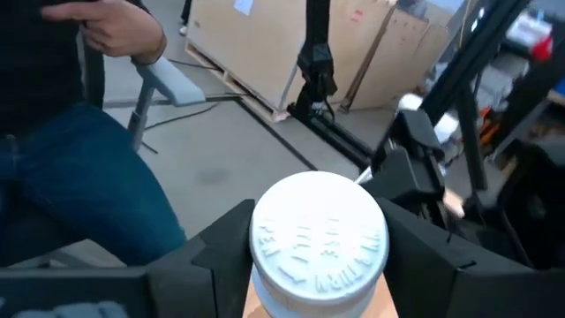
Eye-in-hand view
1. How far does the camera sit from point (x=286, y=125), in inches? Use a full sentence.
Along the camera's viewing axis, point (x=286, y=125) is 96.8 inches out.
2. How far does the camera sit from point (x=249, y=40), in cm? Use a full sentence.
From the lens, point (x=249, y=40) is about 235.2 centimeters away.
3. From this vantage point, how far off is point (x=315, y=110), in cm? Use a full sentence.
Point (x=315, y=110) lies at roughly 66.8 centimeters from the camera.
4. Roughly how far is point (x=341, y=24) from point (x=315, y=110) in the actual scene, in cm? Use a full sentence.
Going straight from point (x=341, y=24) to point (x=315, y=110) covers 184.9 centimeters.
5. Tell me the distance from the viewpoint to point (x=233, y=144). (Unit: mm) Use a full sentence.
Looking through the camera, point (x=233, y=144) is about 1967 millimeters away.
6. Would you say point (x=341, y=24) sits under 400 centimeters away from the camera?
Yes
